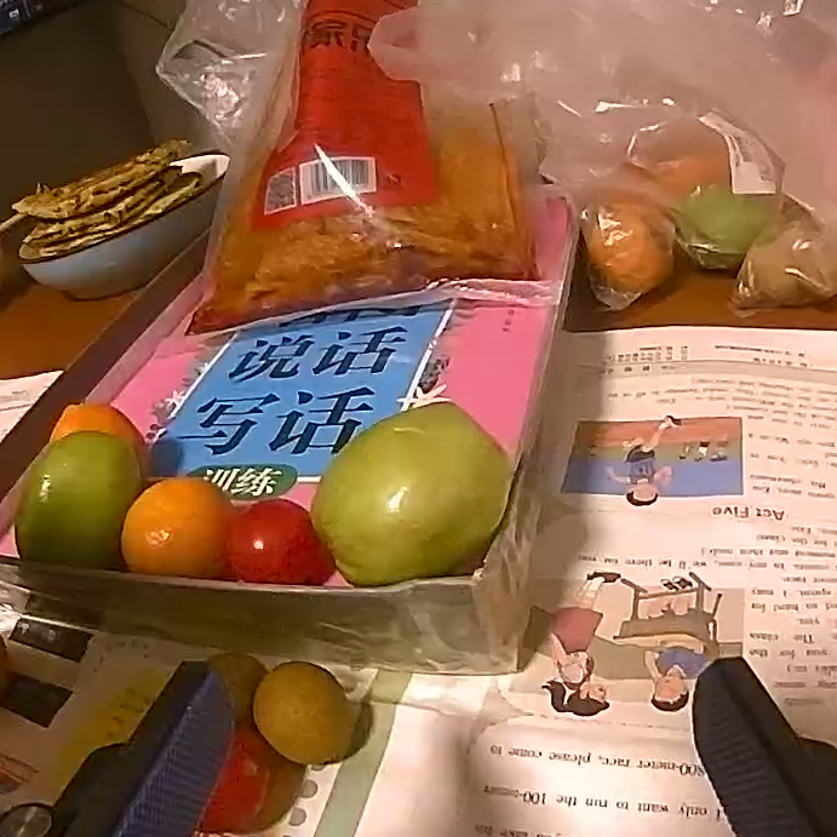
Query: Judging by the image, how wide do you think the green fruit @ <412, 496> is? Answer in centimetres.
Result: Approx. 4.7 centimetres
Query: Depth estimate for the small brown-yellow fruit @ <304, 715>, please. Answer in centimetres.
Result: Approx. 17.7 centimetres
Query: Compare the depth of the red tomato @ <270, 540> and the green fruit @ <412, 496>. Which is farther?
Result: The red tomato
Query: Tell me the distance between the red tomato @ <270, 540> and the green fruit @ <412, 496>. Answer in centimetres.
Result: Approx. 6.5 centimetres
